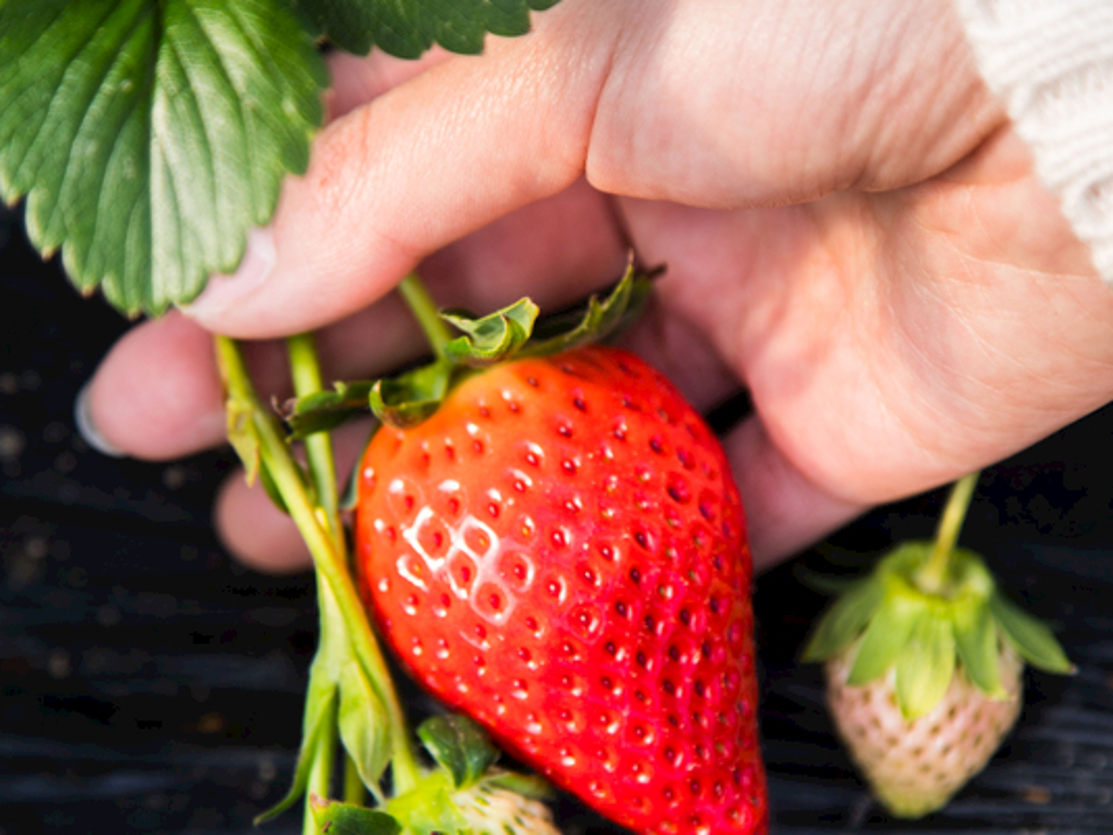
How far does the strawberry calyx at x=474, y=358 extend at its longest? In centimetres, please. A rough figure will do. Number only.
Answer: 4
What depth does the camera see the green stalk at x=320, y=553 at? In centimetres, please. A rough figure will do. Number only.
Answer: 14
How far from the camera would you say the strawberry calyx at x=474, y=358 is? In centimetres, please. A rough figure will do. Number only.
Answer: 14
